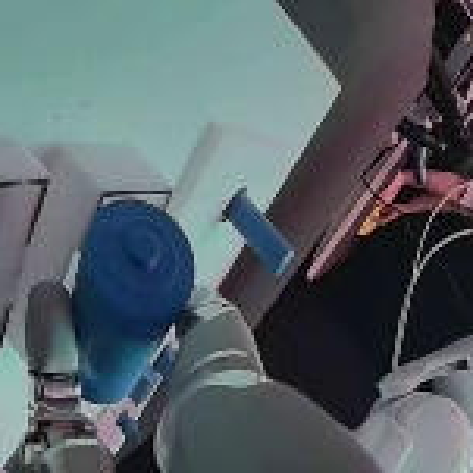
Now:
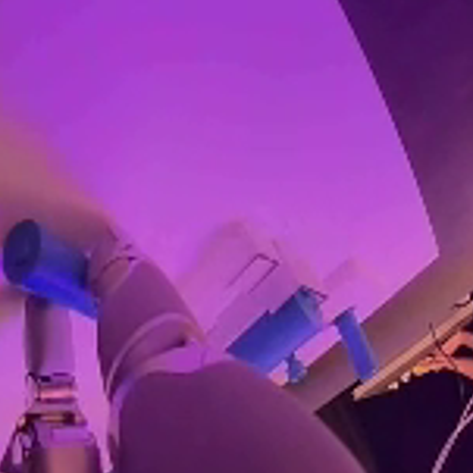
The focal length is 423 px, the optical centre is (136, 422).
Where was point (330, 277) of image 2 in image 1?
[188, 167]
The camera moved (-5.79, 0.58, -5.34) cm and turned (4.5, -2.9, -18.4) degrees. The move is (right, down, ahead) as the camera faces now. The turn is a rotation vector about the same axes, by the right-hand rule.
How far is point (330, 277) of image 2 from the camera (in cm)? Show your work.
Match in image 1: (188, 167)
Lens distortion: too large to triangulate
Depth ~ 22.8 cm
